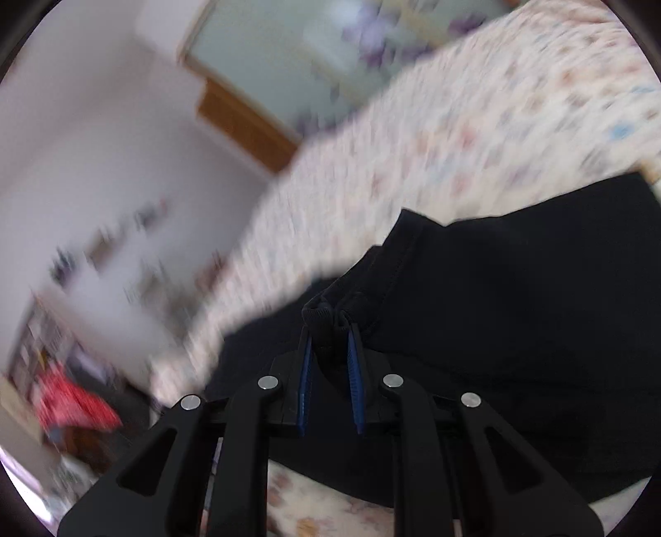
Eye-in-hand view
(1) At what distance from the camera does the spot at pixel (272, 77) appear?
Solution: 1.72 m
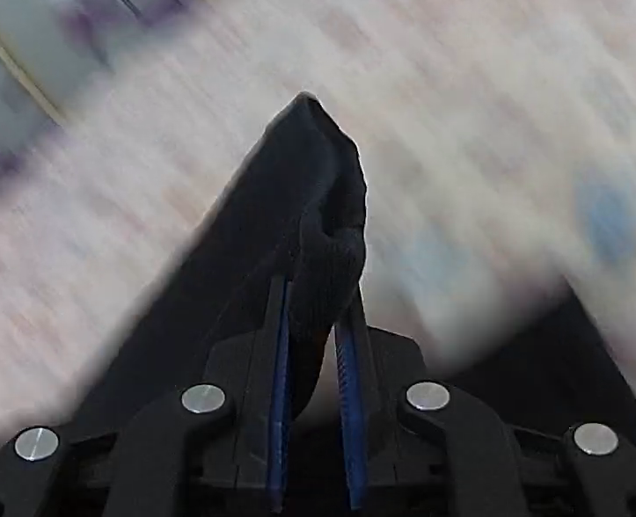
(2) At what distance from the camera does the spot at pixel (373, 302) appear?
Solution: 0.29 m
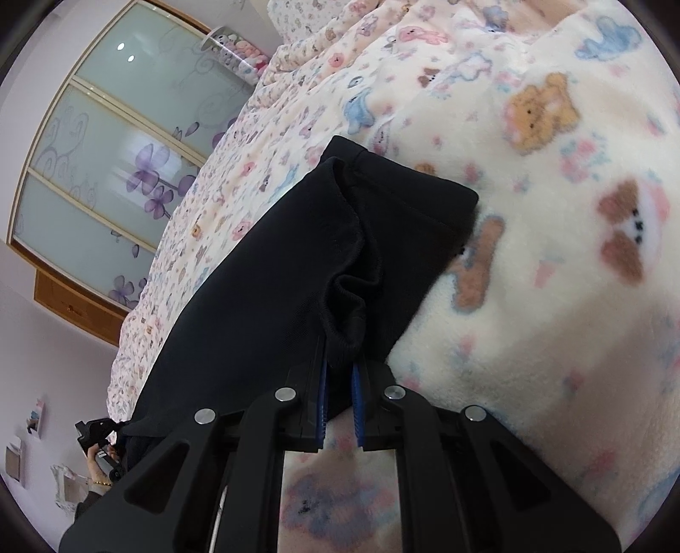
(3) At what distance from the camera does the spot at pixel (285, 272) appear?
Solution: 0.15 m
